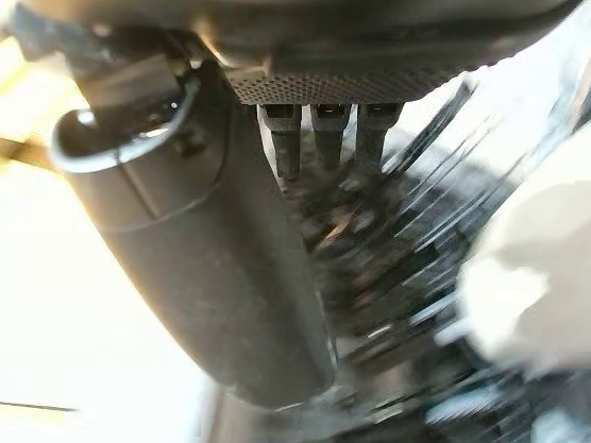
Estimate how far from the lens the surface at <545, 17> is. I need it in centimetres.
Looks like 4.7 cm.
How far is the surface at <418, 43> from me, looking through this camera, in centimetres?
Estimated at 5.0 cm.
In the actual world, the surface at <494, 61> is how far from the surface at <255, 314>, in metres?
Approximately 0.066 m.
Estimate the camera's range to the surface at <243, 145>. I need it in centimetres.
About 5.7 cm.
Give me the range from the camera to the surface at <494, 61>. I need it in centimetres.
5.5 cm.
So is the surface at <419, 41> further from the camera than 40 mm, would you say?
Yes.
